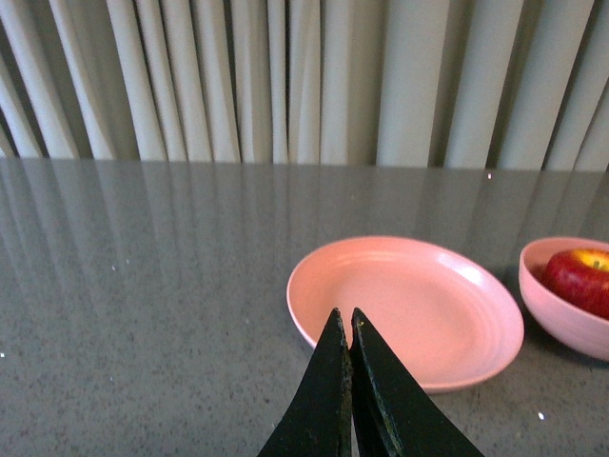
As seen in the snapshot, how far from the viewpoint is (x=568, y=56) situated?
0.605 m

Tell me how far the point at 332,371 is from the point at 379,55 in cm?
68.8

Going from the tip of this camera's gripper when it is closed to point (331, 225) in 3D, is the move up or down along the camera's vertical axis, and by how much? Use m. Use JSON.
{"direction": "up", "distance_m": 0.033}

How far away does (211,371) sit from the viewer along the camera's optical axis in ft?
0.952

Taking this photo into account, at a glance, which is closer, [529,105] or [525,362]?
[525,362]

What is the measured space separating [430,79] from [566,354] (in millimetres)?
493

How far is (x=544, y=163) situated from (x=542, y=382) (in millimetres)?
573

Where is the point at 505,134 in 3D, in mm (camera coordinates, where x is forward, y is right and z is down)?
(705, 376, -185)

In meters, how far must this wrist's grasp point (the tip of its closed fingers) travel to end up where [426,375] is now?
0.220

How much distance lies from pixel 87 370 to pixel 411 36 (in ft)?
2.080

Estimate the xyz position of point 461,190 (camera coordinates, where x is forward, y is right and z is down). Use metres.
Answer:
(0.645, 0.267, -0.073)

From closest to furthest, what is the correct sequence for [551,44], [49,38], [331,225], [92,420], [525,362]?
[92,420], [525,362], [331,225], [551,44], [49,38]

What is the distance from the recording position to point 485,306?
1.114ft

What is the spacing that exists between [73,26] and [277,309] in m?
0.613

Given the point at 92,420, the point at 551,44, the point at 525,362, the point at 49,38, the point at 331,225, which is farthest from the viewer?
the point at 49,38

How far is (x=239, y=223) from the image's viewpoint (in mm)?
517

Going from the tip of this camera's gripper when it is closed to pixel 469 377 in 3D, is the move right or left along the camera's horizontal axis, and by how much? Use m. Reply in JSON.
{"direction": "right", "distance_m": 0.110}

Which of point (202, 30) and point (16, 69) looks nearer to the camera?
point (202, 30)

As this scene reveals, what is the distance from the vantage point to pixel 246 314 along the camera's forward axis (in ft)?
1.147

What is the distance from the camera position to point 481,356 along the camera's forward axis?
29.7 centimetres

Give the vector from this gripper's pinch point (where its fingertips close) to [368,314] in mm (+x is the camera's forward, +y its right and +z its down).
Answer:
(242, 49, 52)

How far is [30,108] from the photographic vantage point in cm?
71.4

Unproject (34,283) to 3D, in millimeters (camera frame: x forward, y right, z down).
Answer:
(386, -277, 51)

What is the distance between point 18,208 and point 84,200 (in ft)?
0.283

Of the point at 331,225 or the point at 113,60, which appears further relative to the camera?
the point at 113,60

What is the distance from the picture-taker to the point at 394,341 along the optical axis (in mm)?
316

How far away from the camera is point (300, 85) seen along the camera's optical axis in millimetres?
656
